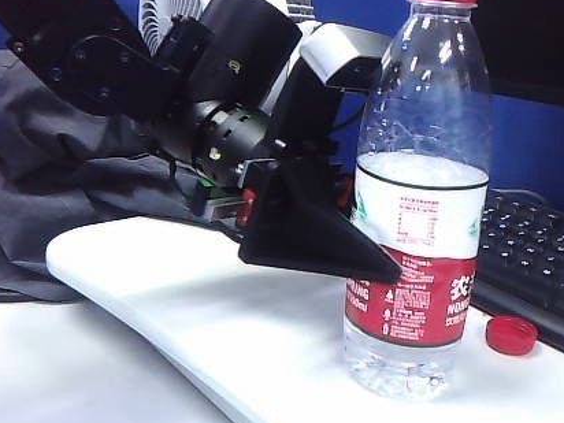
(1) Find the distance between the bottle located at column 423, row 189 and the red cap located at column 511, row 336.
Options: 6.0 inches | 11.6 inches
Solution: 6.0 inches
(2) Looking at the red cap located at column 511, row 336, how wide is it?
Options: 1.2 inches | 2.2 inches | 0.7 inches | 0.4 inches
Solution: 1.2 inches
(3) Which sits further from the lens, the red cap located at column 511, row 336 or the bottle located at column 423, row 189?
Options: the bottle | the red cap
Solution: the red cap
